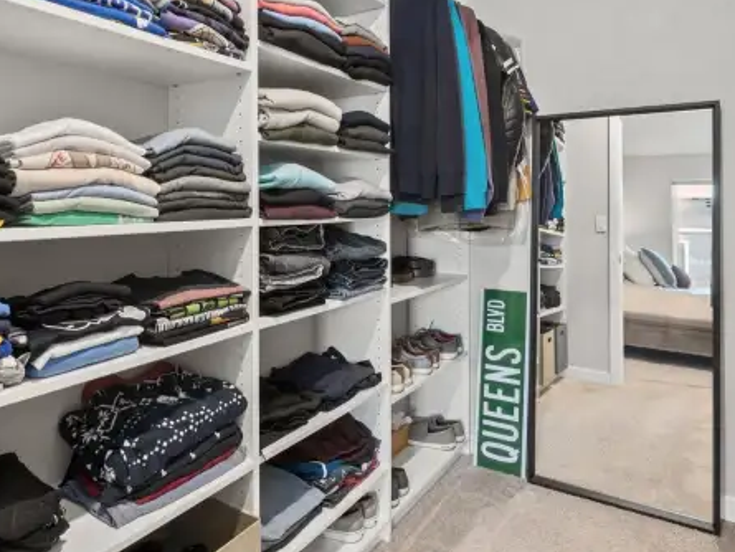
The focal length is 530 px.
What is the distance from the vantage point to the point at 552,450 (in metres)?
2.41

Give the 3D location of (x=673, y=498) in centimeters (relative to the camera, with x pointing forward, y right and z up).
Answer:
(208, 124, -90)

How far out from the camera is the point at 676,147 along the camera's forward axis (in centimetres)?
203

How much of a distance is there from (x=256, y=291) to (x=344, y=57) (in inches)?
31.7

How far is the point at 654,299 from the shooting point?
213cm

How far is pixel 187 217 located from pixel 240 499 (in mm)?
759

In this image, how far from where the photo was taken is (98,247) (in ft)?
4.74

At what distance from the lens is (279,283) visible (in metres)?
1.49

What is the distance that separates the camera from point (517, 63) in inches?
86.5

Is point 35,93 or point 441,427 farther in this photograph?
point 441,427

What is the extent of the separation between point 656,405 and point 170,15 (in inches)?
88.9

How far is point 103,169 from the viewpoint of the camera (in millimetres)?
1099

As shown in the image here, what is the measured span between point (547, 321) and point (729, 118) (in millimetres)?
1119

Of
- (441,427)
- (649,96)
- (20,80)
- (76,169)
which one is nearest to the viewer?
(76,169)

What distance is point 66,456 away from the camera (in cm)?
143

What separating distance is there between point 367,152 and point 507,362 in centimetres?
128

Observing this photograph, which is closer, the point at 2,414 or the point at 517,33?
the point at 2,414

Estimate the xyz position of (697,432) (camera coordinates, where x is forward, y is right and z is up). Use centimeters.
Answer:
(208, 136, -64)

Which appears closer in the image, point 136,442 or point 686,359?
point 136,442

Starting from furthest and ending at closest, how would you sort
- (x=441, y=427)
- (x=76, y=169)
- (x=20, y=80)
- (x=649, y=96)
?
(x=441, y=427), (x=649, y=96), (x=20, y=80), (x=76, y=169)

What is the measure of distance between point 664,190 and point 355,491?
5.42 feet

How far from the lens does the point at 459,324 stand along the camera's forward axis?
262 cm

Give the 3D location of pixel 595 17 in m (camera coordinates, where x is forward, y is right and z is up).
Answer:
(2.16, 0.99, 1.12)
